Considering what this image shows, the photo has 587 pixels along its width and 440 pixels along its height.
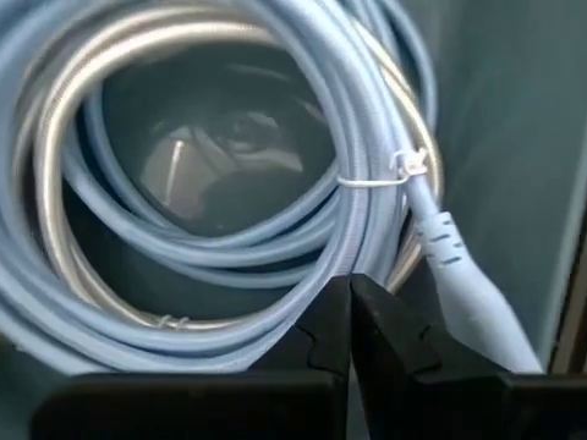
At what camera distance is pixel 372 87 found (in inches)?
4.64

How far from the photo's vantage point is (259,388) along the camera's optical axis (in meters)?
0.034

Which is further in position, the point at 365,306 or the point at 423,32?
the point at 423,32

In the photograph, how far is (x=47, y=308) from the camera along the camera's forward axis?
13.3 centimetres

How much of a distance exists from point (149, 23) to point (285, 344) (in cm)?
11.8

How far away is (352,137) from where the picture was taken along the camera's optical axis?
123mm

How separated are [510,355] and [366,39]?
4.16 inches

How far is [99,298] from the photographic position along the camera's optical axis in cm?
14.7

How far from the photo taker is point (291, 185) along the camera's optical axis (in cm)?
15.6

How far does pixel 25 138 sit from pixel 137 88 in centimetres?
4.3

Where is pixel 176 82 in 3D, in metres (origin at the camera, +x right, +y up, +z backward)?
(-0.046, 0.054, -0.155)

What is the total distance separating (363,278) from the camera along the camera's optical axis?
9.9cm

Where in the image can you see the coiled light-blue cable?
(177, 171)

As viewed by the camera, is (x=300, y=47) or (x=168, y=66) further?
(x=168, y=66)

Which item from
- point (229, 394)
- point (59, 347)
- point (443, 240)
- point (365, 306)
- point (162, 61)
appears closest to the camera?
point (229, 394)

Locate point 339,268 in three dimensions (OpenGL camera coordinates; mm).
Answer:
(15, -15, -126)

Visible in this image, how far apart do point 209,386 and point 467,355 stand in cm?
4.4

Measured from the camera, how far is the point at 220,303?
0.161 m
